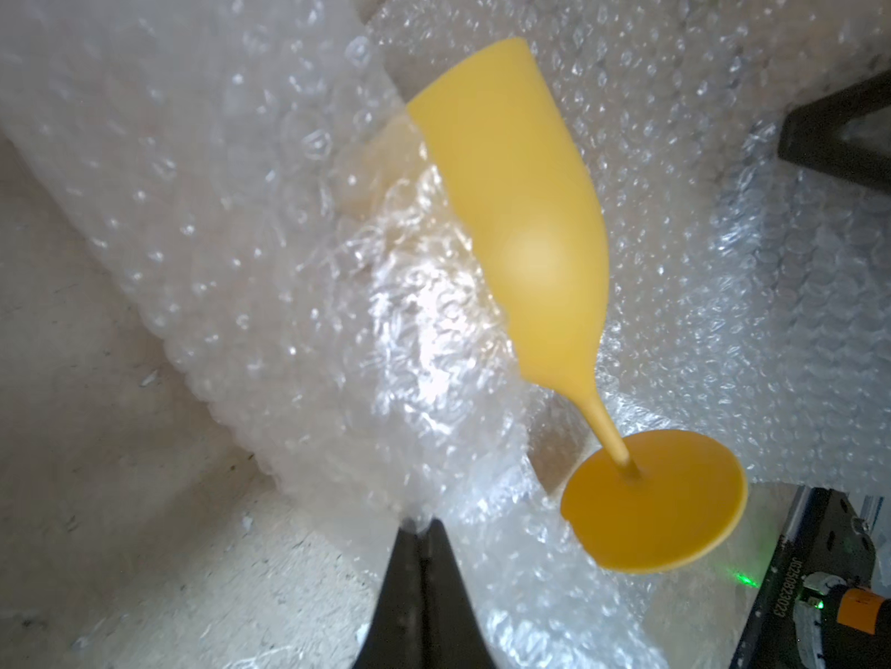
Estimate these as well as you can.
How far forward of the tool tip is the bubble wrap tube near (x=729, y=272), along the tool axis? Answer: ~3.4 inches.
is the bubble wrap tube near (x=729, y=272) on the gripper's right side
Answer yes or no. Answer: Yes.
